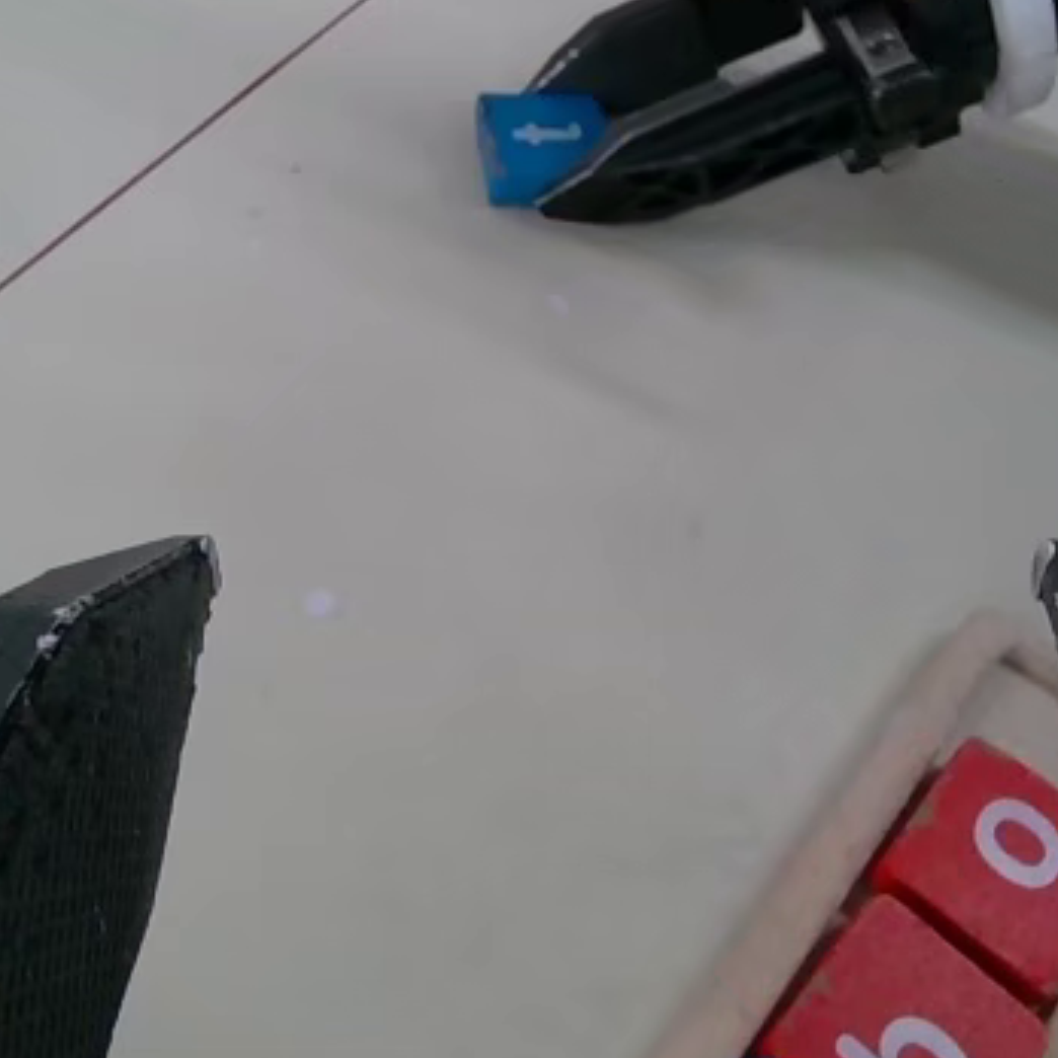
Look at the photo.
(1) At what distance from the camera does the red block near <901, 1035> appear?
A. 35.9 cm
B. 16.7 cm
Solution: B. 16.7 cm
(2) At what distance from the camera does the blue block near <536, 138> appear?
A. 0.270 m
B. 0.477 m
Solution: A. 0.270 m
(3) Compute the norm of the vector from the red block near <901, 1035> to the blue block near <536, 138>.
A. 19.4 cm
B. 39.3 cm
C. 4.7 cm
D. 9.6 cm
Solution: A. 19.4 cm
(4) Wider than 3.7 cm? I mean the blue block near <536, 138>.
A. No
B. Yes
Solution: A. No
